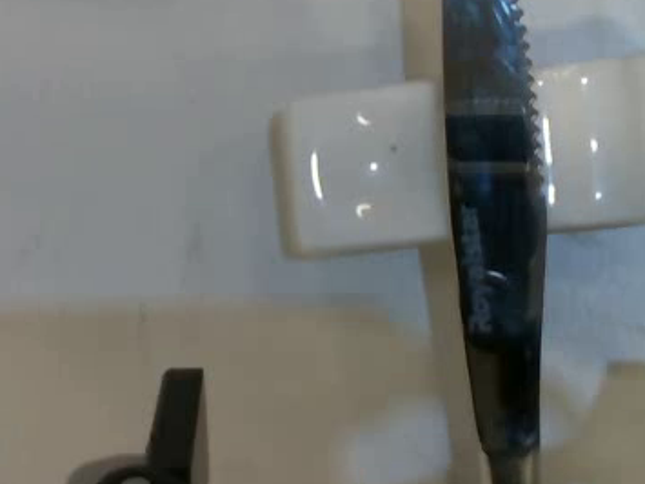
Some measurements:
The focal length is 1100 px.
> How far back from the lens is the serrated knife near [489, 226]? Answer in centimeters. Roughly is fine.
about 20cm
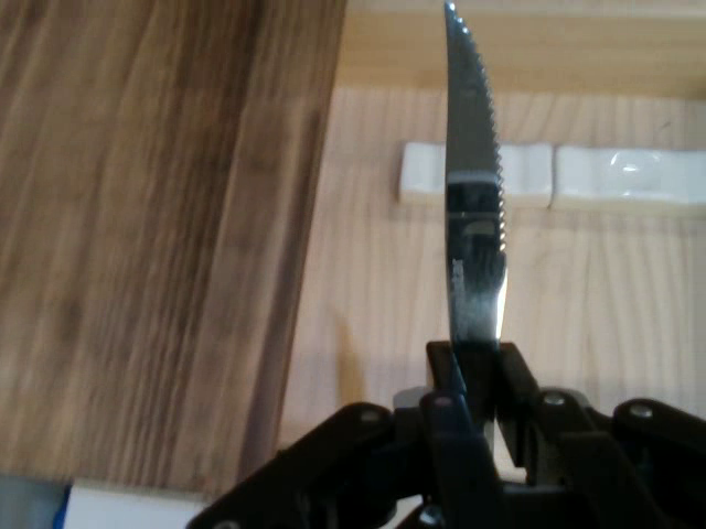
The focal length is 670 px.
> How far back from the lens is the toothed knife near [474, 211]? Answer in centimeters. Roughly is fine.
about 17cm
